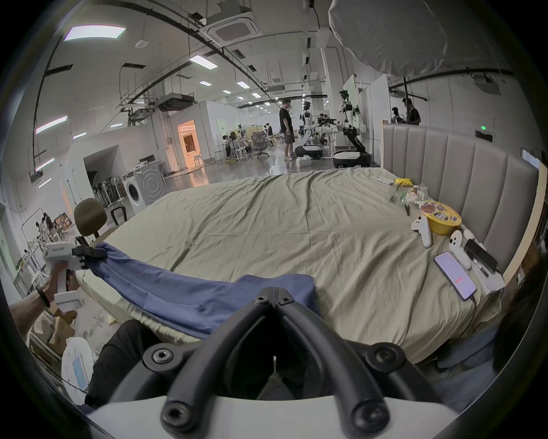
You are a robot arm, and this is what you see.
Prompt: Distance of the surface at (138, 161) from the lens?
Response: It's roughly 17.3 ft from the lens.

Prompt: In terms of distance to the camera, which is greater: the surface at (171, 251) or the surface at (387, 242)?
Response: The surface at (171, 251), it's more distant.

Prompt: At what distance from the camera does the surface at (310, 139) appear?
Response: Roughly 13.0 ft from the viewpoint.

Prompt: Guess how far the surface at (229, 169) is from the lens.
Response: Looks like 15.0 ft.

